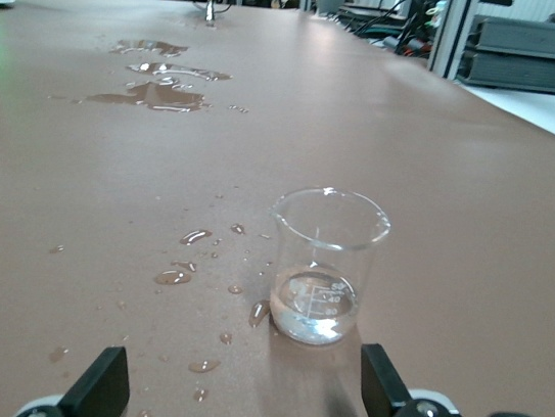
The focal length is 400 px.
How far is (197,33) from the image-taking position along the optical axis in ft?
3.080

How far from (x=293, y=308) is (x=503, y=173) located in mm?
310

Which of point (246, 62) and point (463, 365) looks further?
point (246, 62)

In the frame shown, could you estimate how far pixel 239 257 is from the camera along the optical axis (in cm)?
24.0

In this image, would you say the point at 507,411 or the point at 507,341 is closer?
the point at 507,411

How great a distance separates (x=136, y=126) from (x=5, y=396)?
0.296 m

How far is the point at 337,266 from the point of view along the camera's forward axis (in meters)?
0.173

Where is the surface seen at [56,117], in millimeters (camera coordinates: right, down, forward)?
(-227, -94, 400)

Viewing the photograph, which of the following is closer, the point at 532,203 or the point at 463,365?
the point at 463,365

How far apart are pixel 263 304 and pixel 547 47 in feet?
2.745

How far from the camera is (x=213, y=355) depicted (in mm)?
179

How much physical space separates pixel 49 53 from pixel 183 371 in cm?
64.4

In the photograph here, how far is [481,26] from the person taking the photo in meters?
0.749

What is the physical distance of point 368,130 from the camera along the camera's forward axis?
1.506 ft

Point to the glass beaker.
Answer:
(329, 265)

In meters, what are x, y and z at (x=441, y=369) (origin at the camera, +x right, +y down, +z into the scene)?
(0.076, 0.075, 0.185)

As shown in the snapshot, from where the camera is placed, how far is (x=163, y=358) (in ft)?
0.573

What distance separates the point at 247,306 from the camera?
0.207 m
